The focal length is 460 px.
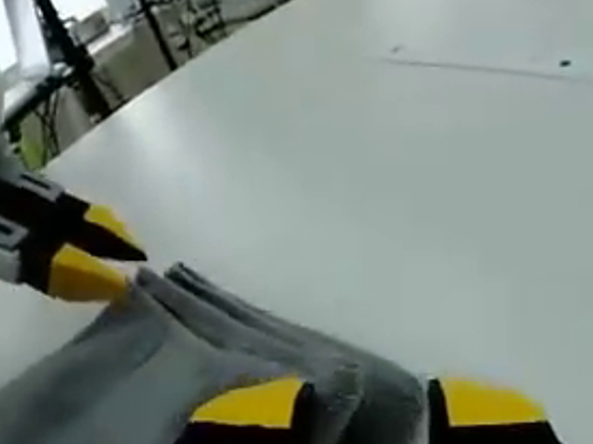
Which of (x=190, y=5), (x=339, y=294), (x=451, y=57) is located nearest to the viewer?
(x=339, y=294)

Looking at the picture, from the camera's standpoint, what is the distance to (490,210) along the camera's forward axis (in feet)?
0.809

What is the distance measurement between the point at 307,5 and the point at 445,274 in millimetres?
755

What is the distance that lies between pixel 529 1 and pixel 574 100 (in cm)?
25.6

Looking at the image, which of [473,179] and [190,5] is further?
[190,5]

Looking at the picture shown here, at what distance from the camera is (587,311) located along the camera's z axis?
174mm

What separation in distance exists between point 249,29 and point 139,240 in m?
0.623

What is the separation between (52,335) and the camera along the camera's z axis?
1.102ft

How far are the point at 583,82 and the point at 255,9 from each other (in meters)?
3.074

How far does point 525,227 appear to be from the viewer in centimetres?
22.6

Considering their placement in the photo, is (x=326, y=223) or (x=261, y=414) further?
(x=326, y=223)

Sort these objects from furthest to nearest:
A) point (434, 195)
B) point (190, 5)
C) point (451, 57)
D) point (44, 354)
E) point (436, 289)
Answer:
point (190, 5) → point (451, 57) → point (44, 354) → point (434, 195) → point (436, 289)

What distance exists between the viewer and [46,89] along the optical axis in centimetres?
72.7

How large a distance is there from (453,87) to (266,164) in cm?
17.8

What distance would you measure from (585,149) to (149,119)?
1.911 feet

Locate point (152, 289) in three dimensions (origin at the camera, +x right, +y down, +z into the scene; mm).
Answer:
(-87, 41, 261)

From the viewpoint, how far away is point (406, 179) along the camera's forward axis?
299 mm

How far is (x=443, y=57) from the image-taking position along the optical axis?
41.9 cm

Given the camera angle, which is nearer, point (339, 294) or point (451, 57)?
point (339, 294)

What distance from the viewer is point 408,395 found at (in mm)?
179

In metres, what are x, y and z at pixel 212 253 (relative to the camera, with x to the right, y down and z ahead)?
(-0.061, 0.023, 0.329)

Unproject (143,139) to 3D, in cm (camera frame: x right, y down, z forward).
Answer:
(-21.1, -10.9, 59.1)

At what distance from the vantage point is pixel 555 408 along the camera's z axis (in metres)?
0.152
